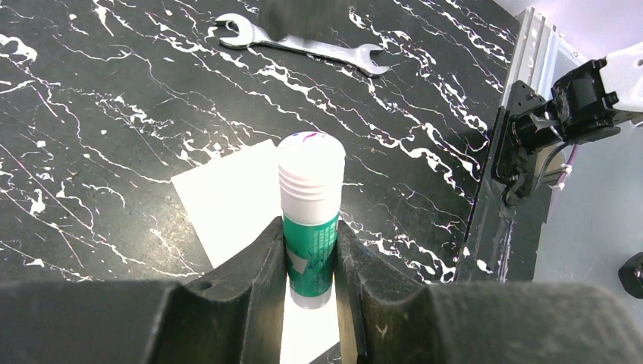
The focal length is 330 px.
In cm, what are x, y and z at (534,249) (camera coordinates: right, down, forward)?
(31.5, 9.2, 46.6)

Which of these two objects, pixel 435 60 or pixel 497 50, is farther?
pixel 497 50

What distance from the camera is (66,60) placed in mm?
310

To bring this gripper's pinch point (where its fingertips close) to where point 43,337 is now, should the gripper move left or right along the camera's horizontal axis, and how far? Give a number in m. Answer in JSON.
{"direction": "left", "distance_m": 0.023}

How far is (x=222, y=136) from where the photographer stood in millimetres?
345

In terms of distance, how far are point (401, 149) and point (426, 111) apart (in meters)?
0.080

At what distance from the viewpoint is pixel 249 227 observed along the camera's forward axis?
330 mm

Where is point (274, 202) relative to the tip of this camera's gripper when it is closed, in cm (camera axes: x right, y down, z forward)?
(-4.1, 0.0, 19.6)

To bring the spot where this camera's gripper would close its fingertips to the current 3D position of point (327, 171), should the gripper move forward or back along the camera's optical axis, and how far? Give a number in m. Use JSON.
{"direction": "back", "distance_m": 0.059}

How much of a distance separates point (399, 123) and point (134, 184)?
0.320m

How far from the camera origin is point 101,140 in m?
0.303

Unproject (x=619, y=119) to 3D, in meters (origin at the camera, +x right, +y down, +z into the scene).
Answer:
(0.365, -0.079, 0.389)

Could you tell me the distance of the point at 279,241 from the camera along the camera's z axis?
0.112 m

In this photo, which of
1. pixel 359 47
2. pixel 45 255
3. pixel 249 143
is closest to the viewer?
pixel 45 255

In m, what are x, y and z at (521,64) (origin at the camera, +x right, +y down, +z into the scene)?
(0.362, -0.213, 0.570)

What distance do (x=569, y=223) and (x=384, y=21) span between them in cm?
42.3

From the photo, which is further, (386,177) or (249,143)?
(386,177)

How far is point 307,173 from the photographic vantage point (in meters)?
0.090

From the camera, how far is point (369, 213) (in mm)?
384

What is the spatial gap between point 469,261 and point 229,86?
36.4 cm

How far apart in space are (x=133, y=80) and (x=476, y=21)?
1.781 feet

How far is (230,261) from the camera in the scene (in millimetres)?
94

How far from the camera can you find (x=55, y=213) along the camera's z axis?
0.904ft

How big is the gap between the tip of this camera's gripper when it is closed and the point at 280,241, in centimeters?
3.8

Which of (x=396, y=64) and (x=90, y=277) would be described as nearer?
(x=90, y=277)

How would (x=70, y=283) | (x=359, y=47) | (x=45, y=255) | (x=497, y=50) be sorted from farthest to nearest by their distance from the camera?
(x=497, y=50) → (x=359, y=47) → (x=45, y=255) → (x=70, y=283)

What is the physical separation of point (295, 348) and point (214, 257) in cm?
11.8
